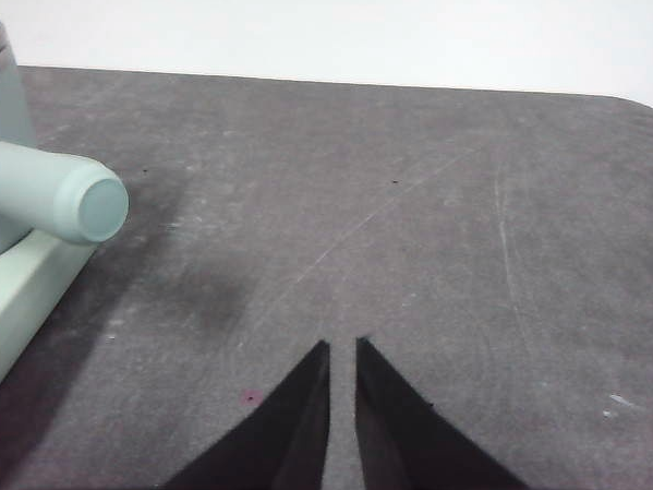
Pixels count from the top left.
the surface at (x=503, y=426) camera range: 10 inches
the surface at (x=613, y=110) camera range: 26 inches
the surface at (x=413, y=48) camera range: 26 inches
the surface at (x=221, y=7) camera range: 25 inches
